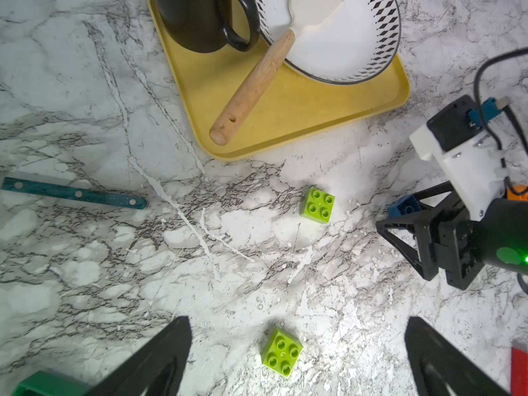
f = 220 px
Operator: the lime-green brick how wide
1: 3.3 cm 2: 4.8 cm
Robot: 1
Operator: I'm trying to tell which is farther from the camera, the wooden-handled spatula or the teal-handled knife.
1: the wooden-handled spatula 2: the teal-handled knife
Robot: 2
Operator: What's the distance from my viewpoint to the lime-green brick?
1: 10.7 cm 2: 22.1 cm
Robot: 2
